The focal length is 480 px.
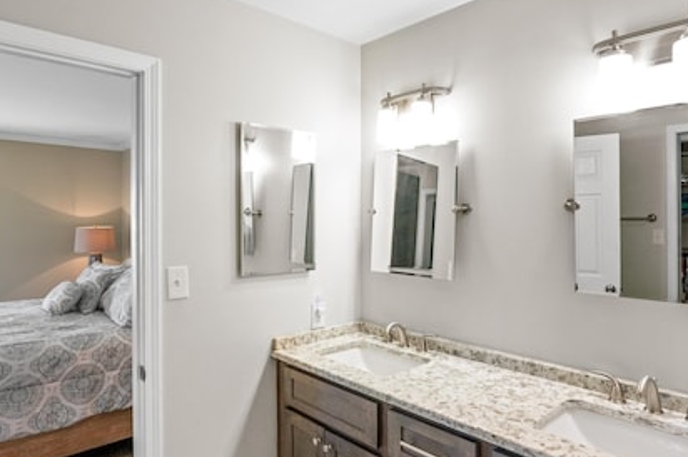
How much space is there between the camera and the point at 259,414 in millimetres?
2180

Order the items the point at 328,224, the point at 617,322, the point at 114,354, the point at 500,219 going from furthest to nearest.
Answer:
the point at 114,354 > the point at 328,224 > the point at 500,219 > the point at 617,322

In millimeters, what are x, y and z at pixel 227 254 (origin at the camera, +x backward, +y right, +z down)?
(-2052, -496, 112)

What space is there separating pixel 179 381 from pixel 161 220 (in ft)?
2.10

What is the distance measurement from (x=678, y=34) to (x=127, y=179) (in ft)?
18.3

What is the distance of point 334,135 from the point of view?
2444 millimetres

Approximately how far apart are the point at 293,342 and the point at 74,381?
1528 millimetres

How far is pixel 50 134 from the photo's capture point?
5082 millimetres

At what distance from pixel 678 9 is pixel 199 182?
175 cm

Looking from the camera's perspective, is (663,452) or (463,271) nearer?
(663,452)

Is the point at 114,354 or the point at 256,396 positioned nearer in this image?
the point at 256,396

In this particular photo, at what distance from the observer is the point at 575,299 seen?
178cm

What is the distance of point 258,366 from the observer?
7.10ft

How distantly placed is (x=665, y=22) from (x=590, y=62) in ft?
0.78

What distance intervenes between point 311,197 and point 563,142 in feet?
3.64

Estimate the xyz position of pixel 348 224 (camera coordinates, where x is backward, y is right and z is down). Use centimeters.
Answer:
(-251, 2, -2)

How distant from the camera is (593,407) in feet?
5.14

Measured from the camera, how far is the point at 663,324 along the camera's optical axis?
1574 millimetres

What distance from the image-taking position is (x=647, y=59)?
1608mm

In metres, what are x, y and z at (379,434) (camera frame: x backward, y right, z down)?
(-1.72, 0.13, 0.74)

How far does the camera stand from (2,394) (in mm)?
2591

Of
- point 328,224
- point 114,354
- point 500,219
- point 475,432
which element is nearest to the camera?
point 475,432

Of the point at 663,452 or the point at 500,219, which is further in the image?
the point at 500,219
